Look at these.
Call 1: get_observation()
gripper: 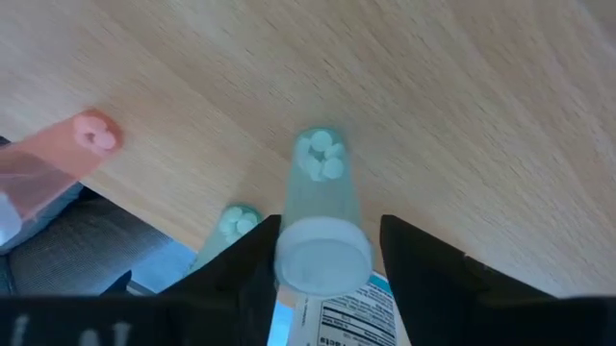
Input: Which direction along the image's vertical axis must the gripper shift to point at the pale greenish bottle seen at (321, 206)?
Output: up
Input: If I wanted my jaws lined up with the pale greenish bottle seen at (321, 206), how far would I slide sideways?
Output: left by 0.7 cm
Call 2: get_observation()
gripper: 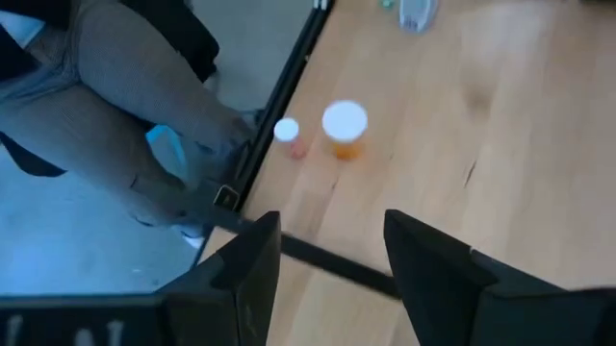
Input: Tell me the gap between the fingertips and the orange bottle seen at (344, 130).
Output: ~21.4 cm
